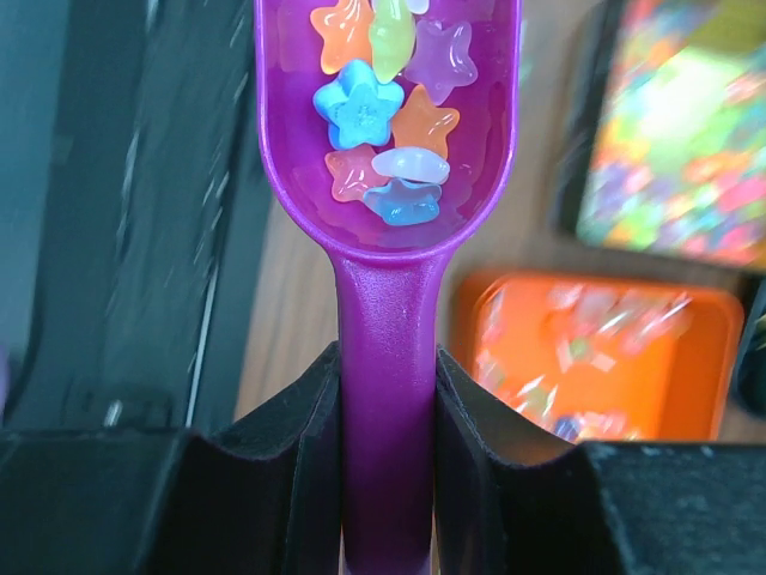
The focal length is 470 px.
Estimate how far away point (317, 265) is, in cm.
34.2
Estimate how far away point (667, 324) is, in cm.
36.9
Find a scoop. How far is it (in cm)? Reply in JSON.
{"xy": [389, 268], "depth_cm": 10.0}
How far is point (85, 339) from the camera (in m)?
0.329
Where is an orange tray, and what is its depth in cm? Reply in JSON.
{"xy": [661, 389], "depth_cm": 38.4}
